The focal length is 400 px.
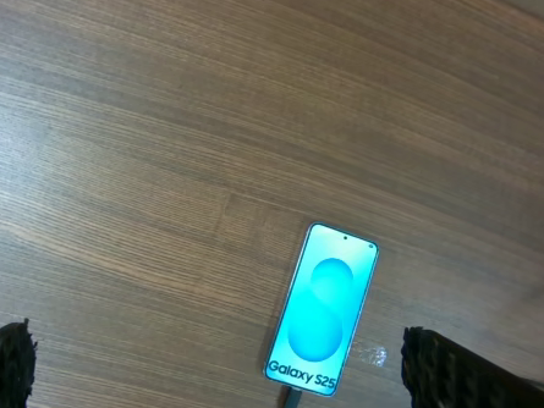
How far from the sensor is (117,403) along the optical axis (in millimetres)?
321

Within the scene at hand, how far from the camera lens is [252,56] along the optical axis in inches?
14.64

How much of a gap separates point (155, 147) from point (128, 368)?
193 mm

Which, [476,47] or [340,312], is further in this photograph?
[476,47]

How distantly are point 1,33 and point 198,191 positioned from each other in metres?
0.218

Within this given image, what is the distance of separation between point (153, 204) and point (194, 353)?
13.6 cm

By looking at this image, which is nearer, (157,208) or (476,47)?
(157,208)

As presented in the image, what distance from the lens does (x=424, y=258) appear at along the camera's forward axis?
405 millimetres

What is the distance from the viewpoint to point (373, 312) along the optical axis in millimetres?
387

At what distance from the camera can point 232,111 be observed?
36.4 cm

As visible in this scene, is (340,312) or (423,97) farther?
(423,97)

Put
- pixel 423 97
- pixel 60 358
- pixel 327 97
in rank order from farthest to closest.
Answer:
1. pixel 423 97
2. pixel 327 97
3. pixel 60 358

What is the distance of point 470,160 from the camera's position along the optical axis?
42.5 cm

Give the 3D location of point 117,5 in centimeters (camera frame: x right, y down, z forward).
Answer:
(-13.9, -17.9, 34.2)

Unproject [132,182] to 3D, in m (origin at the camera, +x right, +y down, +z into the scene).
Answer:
(-0.122, -0.019, 0.336)

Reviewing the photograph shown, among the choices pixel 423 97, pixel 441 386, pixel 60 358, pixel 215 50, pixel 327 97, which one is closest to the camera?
pixel 441 386

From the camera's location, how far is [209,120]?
0.358 meters

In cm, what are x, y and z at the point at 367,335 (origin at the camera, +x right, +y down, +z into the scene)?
(8.8, 12.4, 38.4)

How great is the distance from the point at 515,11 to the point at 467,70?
89mm

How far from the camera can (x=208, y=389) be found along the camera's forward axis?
34.2cm

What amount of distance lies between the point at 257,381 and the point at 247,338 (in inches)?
1.55

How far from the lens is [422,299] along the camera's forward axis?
0.401 meters

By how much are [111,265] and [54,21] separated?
0.723ft
